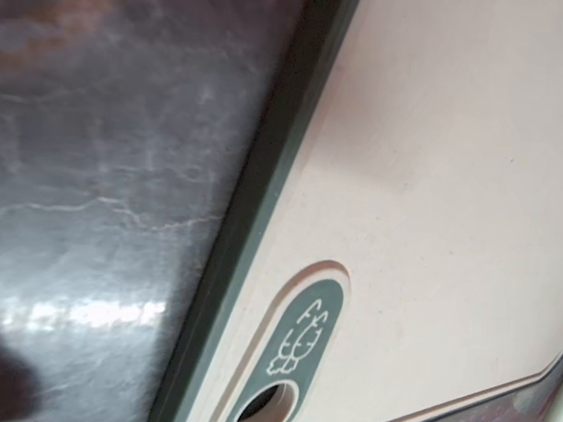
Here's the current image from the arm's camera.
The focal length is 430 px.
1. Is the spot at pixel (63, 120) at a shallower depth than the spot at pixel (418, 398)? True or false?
True
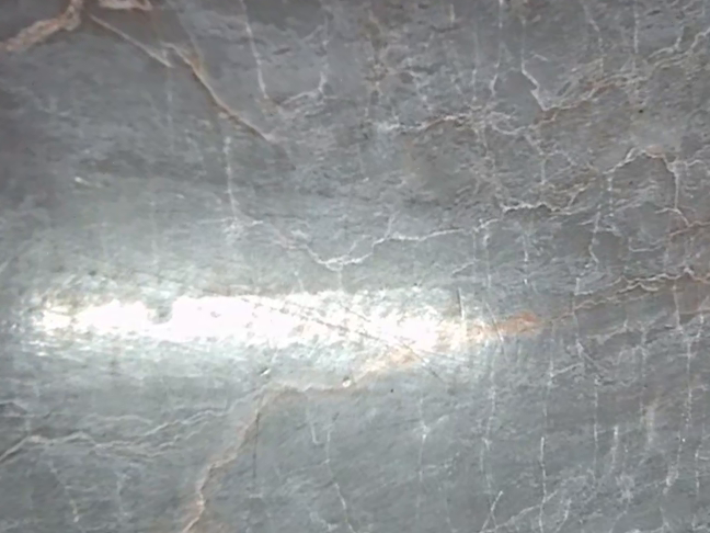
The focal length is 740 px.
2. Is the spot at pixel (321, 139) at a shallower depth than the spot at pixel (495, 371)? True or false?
True
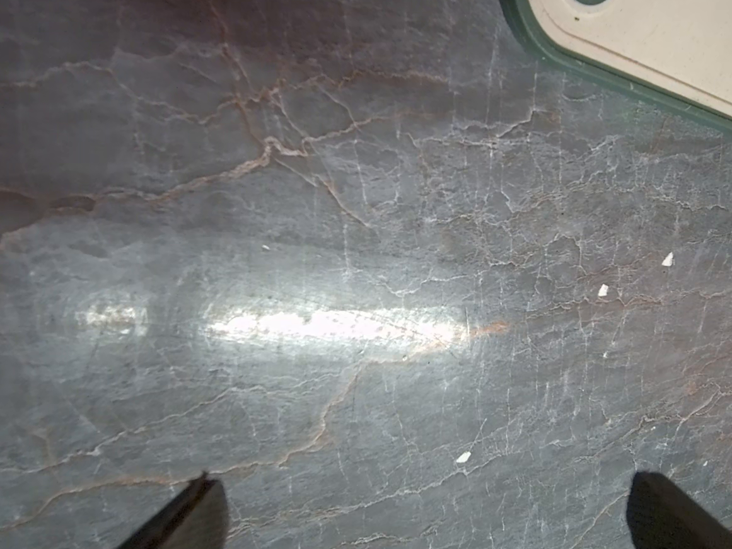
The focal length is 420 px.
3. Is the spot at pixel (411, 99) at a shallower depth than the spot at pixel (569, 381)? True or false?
True
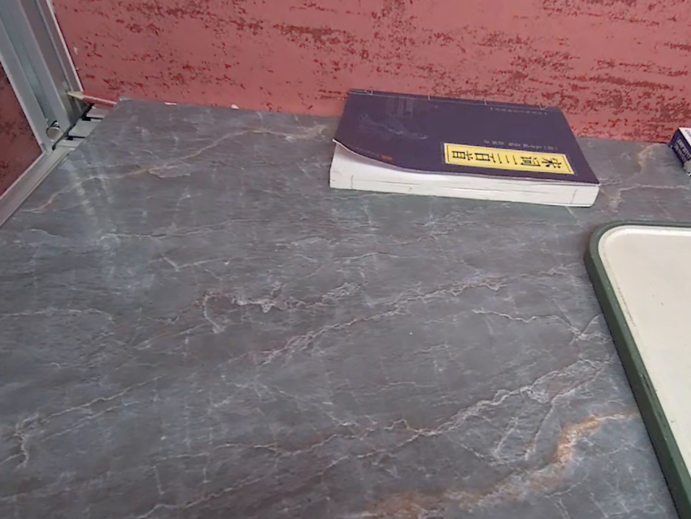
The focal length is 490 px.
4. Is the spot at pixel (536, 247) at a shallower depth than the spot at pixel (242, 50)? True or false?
True
